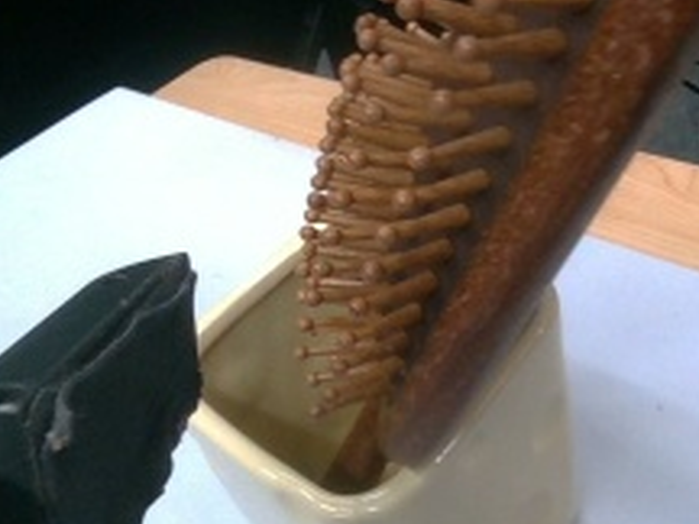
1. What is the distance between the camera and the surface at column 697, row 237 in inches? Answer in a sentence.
The depth is 12.9 inches.
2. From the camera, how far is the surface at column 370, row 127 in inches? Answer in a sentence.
The surface at column 370, row 127 sits about 4.1 inches away.
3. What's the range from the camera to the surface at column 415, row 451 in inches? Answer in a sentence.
That's 5.0 inches.
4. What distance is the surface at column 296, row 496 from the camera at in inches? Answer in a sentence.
It's 5.7 inches away.
